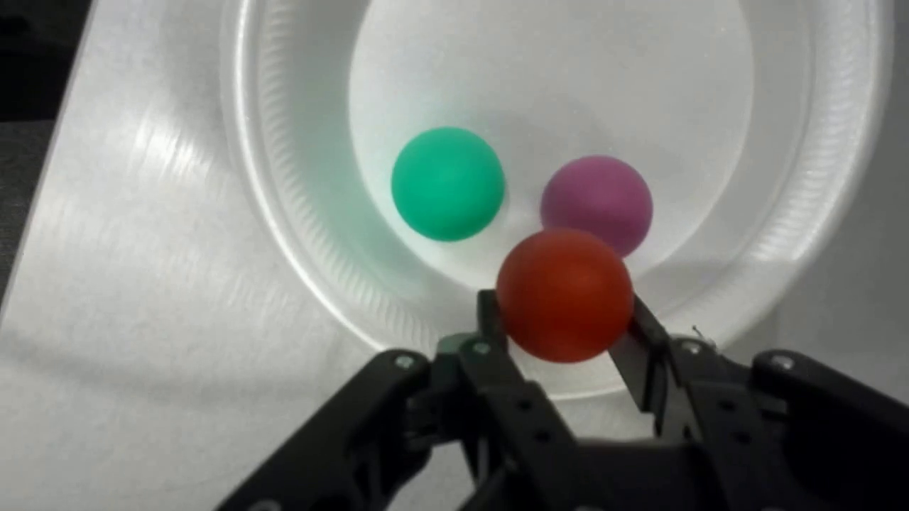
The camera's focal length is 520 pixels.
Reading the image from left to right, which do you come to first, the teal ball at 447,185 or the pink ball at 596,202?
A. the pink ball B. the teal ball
B
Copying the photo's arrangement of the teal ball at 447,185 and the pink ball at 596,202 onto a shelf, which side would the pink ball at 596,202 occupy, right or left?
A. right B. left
A
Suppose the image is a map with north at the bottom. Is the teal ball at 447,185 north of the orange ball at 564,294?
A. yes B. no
B
